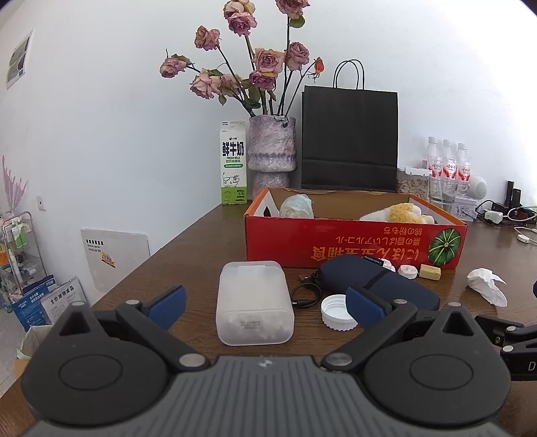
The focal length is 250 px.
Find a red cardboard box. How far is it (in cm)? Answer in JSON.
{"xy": [299, 243], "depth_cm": 31.1}
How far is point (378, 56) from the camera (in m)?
0.57
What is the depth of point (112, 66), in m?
0.69
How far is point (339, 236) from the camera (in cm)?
30.0
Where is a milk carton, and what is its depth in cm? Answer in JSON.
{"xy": [234, 131], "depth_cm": 62.7}
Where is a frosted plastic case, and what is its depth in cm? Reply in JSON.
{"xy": [254, 308], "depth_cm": 18.7}
